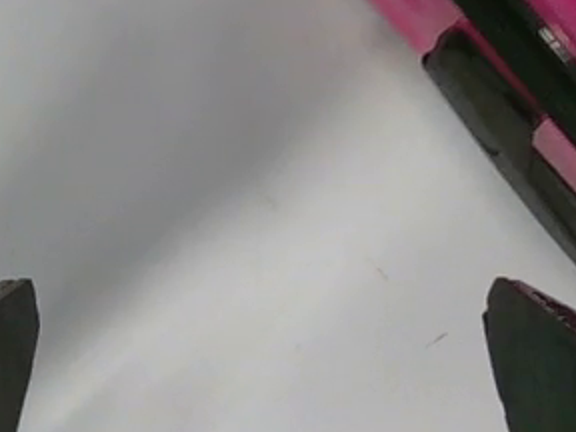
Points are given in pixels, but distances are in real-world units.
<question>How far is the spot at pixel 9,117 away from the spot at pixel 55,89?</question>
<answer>2 cm.</answer>
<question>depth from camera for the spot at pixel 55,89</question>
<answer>33 cm.</answer>
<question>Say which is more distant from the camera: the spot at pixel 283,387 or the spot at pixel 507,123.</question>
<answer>The spot at pixel 283,387.</answer>
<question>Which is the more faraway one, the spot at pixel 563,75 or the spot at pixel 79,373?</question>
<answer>The spot at pixel 79,373.</answer>
